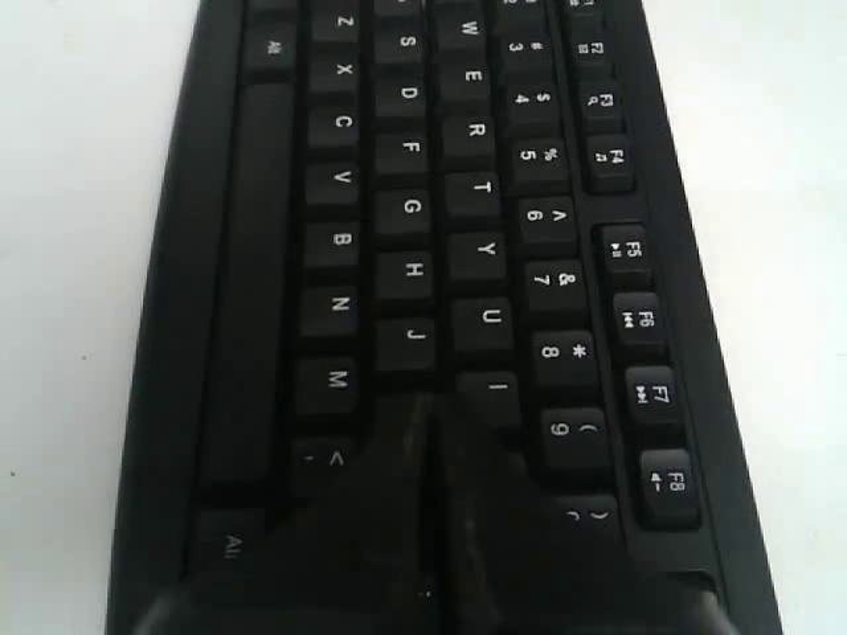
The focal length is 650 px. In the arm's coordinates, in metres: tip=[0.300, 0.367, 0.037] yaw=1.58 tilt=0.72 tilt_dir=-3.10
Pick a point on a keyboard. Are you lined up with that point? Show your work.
Keyboard: at (409, 211)
Spot straight below the gripper: (430, 485)
Error right in the image ~ -0.006 m
Error up in the image ~ 0.070 m
Image right, in the arm's axes = (cos(yaw), sin(yaw)) = (cos(1.58), sin(1.58)) = (-0.009, 1.000)
Image up, in the arm's axes = (-sin(yaw), cos(yaw)) = (-1.000, -0.009)
Move = error right * image right + error up * image up = -0.006 * (-0.009, 1.000) + 0.070 * (-1.000, -0.009) = (-0.070, -0.007) m
Target = tip + move = (0.300, 0.367) + (-0.070, -0.007) = (0.230, 0.360) m
Distance to move = sqrt((-0.070)**2 + (-0.007)**2) = 0.070 m
Lined up (within 0.02 m)? 0.070 >= 0.02, so no
